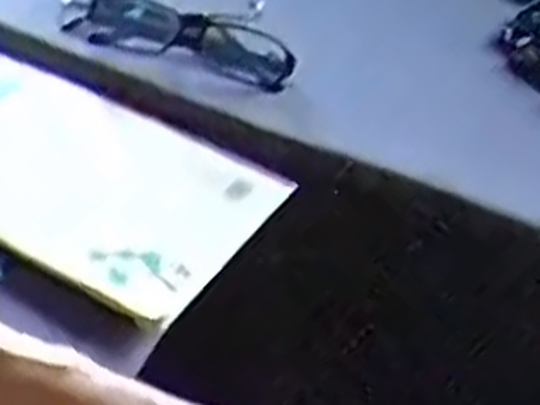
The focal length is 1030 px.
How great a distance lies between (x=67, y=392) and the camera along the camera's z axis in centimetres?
37.1

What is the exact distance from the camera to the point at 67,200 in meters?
0.526

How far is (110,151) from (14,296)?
0.113 meters

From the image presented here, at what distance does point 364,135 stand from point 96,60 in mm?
1014

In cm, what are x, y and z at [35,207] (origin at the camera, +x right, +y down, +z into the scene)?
(-12.0, 0.3, 51.7)

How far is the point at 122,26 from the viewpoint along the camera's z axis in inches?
25.42

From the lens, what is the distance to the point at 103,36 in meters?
0.642

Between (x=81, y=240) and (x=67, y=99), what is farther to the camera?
(x=67, y=99)

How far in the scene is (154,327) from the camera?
47.4cm

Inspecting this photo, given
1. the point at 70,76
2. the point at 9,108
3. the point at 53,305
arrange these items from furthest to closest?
1. the point at 70,76
2. the point at 9,108
3. the point at 53,305

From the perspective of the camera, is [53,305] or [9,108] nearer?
[53,305]

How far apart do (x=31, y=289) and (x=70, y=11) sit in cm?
24.0

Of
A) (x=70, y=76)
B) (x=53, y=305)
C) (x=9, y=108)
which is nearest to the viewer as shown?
(x=53, y=305)

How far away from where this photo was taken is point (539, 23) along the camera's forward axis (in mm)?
762

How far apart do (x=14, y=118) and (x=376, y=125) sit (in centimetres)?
109.7

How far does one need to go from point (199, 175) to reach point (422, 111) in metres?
1.030

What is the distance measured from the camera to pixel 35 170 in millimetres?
537

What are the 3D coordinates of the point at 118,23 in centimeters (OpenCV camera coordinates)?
(-9.6, -11.5, 64.6)

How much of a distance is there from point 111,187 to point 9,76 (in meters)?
0.111

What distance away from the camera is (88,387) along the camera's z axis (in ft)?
1.220

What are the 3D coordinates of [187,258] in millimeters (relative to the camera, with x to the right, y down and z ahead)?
(-41, 28, 508)

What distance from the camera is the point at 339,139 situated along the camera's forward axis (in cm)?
163.4
